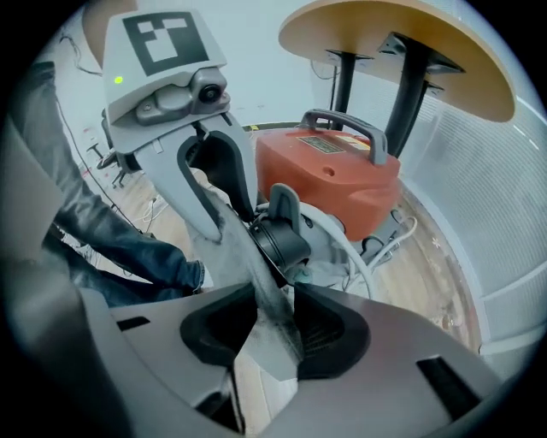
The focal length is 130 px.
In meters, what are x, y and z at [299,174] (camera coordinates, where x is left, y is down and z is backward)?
(-0.022, -0.042, -0.112)

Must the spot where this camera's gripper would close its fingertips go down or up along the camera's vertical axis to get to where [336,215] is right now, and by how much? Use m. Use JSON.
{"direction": "up", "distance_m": 0.058}

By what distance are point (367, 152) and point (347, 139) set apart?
53 millimetres

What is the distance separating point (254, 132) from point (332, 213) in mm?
1832

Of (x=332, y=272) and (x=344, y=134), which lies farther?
(x=344, y=134)

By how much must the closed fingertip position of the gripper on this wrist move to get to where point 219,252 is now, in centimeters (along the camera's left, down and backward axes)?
(4.7, -2.2, -0.8)

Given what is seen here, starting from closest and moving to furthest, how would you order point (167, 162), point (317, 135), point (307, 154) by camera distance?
1. point (167, 162)
2. point (307, 154)
3. point (317, 135)

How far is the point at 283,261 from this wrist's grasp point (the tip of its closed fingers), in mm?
24

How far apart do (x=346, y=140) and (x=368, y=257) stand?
0.186m

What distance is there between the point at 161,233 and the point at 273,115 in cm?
180.7

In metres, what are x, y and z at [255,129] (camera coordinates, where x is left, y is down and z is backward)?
(0.281, -1.238, -1.542)

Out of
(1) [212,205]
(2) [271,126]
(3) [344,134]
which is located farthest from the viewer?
(2) [271,126]

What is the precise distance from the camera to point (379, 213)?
0.124 meters

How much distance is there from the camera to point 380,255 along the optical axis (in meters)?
0.150

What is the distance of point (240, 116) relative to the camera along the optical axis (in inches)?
54.75

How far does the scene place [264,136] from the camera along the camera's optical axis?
15.9 cm

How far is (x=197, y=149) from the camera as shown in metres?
0.112

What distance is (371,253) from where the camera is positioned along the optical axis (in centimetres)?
15.2

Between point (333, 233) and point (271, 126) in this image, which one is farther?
point (271, 126)

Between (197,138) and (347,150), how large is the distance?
17.0 centimetres

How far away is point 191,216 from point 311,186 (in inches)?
4.05

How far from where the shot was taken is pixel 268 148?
0.135 metres

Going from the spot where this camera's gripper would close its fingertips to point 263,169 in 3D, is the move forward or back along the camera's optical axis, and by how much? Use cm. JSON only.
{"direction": "forward", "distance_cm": 4.8}

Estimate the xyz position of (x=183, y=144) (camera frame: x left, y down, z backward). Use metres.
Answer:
(0.070, -0.057, -0.077)

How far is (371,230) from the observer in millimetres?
143

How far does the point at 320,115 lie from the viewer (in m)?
0.146

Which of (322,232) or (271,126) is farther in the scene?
(271,126)
